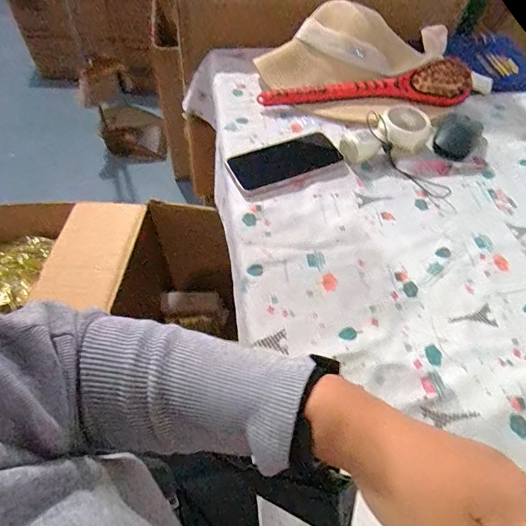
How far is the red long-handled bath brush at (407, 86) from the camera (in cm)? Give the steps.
Edges: (260, 93), (471, 92)
Real size across the line of sight ≈ 32.6 cm
Apparent size = sqrt((471 - 260)^2 + (93 - 92)^2) = 211 px
Focal length ≈ 400 px
Depth = focal length * real size / apparent size = 400 * 32.6 / 211 = 61.8 cm
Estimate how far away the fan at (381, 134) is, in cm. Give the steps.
Edges: (338, 147), (434, 131)
Real size across the line of sight ≈ 13.6 cm
Apparent size = sqrt((434 - 338)^2 + (147 - 131)^2) = 97 px
Depth = focal length * real size / apparent size = 400 * 13.6 / 97 = 56.1 cm
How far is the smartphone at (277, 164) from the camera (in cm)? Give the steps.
Edges: (234, 176), (333, 145)
Real size across the line of sight ≈ 14.2 cm
Apparent size = sqrt((333 - 234)^2 + (176 - 145)^2) = 104 px
Depth = focal length * real size / apparent size = 400 * 14.2 / 104 = 54.6 cm
